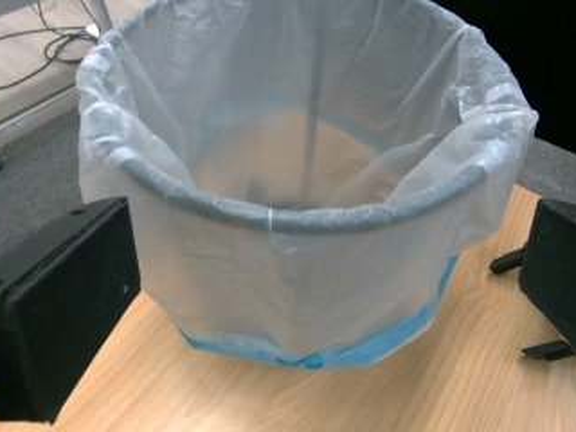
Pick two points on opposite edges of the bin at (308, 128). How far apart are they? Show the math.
Real span ≈ 21.3 cm
Opposite edges: (81, 184), (512, 184)
Span in pixels = 512 - 81 = 431 px
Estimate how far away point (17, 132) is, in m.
1.408
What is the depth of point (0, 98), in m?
1.509
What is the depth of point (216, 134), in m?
0.351
